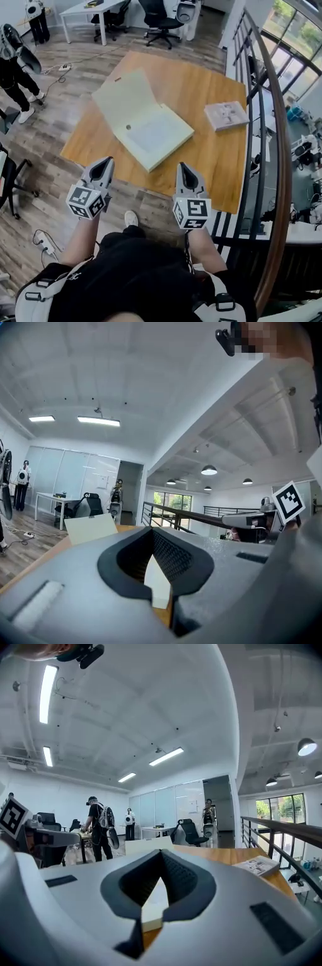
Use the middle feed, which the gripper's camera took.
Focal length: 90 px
**Out of the lid seen at x=90, y=527 and point x=93, y=475, which is closer in?**
The lid seen at x=90, y=527

**depth from camera for point x=161, y=419
Answer in meters.**
Approx. 2.8 m

**Could you work out the distance between point x=222, y=464 and the lid seen at x=90, y=527? Answer in meters.**
Approx. 6.3 m

**Is point x=228, y=499 more than 10 m from where the picture was taken?**
No

**Need to know if point x=167, y=413 is further from the camera than point x=103, y=425.**
No

**Tell me which of point x=135, y=417 and point x=222, y=464 sits nearer to the lens.**
Point x=135, y=417

